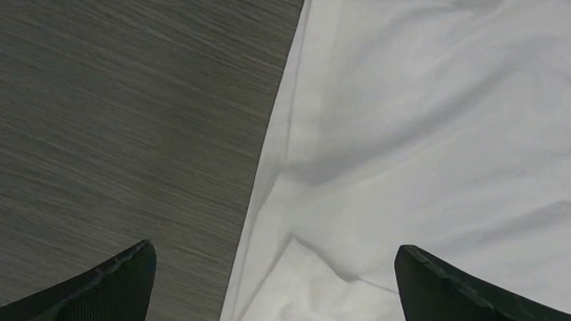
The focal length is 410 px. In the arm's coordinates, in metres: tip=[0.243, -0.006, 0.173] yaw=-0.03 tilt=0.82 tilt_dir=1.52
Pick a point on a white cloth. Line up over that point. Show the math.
White cloth: at (455, 138)
Going straight down, the gripper lands at: (278, 215)
Offset right in the image ≈ 0.132 m
Offset up in the image ≈ 0.057 m
Image right, in the arm's axes = (cos(yaw), sin(yaw)) = (cos(-0.03), sin(-0.03)) = (1.000, -0.030)
Image up, in the arm's axes = (-sin(yaw), cos(yaw)) = (0.030, 1.000)
Move = offset right * image right + offset up * image up = 0.132 * (1.000, -0.030) + 0.057 * (0.030, 1.000) = (0.134, 0.053) m
Target = tip + move = (0.243, -0.006) + (0.134, 0.053) = (0.377, 0.047) m
Length of the move = sqrt(0.134^2 + 0.053^2) = 0.144 m
Lined up before moving (within 0.02 m)? 0.144 >= 0.02, so no
